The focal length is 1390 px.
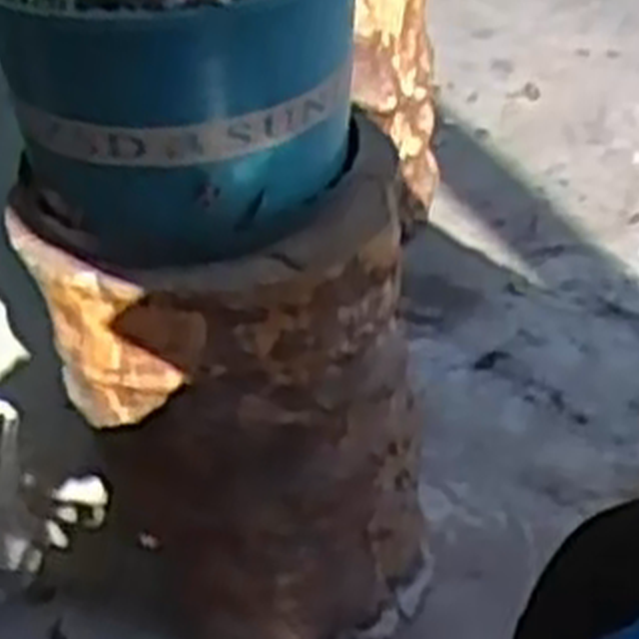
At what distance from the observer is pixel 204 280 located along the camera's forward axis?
0.70m

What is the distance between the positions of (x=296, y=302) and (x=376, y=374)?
9.2cm

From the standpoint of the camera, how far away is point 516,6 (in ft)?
5.12

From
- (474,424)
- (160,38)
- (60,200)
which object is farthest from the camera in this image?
(474,424)

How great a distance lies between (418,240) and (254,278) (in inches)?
20.04

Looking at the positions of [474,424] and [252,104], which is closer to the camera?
[252,104]

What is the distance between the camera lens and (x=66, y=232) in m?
0.72

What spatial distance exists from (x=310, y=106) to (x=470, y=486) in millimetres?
392

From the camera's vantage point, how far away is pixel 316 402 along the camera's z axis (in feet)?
2.50

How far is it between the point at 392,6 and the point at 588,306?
29.0 centimetres

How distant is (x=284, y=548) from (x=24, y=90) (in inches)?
12.37

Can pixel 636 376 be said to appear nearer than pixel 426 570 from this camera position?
No

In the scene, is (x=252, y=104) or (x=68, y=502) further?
(x=68, y=502)

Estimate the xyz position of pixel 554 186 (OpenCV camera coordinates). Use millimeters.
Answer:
(216, -123, 1287)

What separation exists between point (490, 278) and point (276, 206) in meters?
0.51

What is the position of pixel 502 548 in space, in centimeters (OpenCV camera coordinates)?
(12.4, 15.5, 95.3)

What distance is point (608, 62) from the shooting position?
145.6cm

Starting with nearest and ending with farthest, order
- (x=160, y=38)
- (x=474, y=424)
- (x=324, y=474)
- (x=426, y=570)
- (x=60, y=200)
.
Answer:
1. (x=160, y=38)
2. (x=60, y=200)
3. (x=324, y=474)
4. (x=426, y=570)
5. (x=474, y=424)

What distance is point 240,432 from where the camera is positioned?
756mm

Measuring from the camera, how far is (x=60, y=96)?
25.80 inches

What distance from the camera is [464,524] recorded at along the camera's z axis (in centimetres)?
96.3

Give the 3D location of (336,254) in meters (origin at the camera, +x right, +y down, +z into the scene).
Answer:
(0.009, -0.033, 0.708)

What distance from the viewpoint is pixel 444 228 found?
3.996ft
